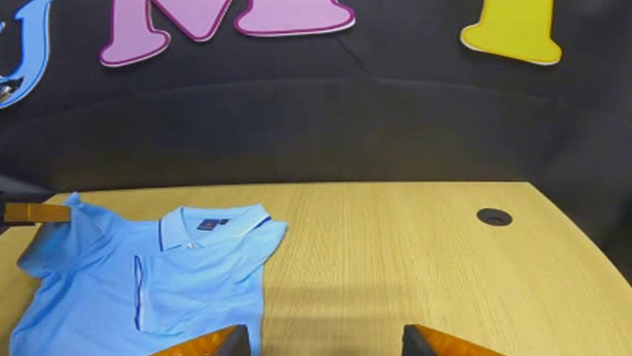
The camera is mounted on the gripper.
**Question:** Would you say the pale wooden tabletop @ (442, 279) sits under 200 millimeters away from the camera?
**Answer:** no

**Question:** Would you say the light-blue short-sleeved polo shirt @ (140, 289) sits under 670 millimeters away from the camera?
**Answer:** yes

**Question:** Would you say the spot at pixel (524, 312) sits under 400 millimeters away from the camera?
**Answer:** yes

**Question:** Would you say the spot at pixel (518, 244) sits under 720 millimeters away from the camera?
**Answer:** yes

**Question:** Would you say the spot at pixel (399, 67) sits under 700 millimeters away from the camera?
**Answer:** yes

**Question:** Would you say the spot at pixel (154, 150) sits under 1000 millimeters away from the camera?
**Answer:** yes

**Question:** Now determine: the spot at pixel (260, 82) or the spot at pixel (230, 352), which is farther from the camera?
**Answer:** That's the spot at pixel (260, 82).

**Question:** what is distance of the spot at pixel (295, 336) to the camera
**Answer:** It's 262 millimeters away.

